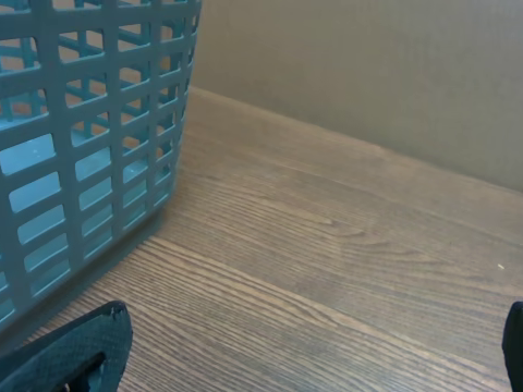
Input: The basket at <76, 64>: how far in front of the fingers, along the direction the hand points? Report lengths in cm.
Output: Something like 11.2 centimetres.
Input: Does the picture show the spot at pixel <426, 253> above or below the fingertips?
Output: In the picture, the spot at pixel <426, 253> is above the fingertips.
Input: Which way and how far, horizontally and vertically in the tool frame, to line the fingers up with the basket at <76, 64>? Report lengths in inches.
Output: Move the gripper 4.5 inches left and 2.2 inches up.
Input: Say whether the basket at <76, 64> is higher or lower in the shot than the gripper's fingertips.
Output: In the shot, the basket at <76, 64> appears higher than the gripper's fingertips.
